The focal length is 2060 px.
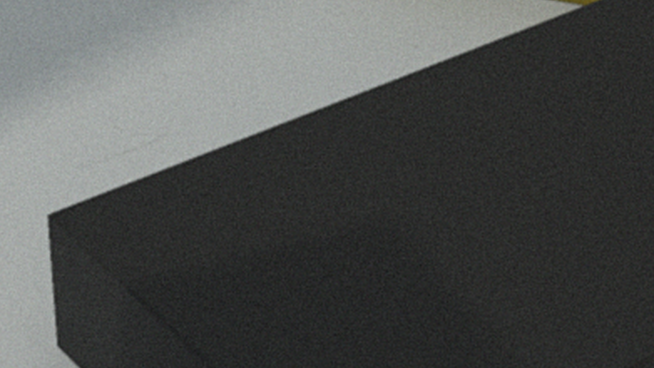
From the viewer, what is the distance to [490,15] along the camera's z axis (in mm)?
625

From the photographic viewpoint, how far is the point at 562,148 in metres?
0.494

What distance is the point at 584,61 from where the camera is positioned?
52.7cm

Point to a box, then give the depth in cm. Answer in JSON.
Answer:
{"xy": [531, 273], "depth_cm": 45.3}

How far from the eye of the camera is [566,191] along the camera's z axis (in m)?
0.479

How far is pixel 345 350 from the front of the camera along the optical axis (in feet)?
1.411

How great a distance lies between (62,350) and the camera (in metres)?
0.490

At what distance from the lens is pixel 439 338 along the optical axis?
0.434 m
